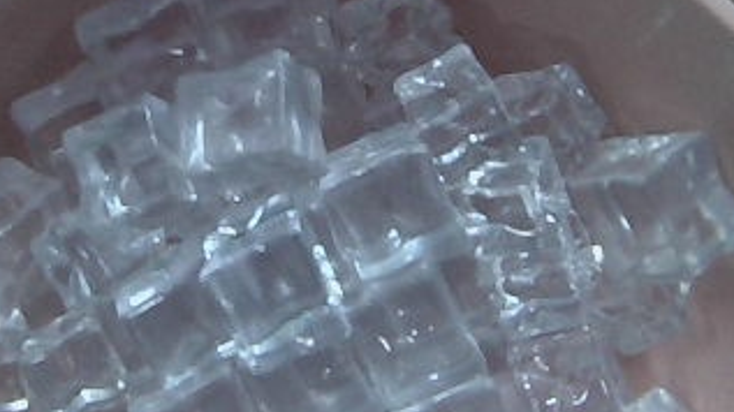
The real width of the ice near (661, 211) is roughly 3 centimeters.
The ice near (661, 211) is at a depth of 21 centimeters.
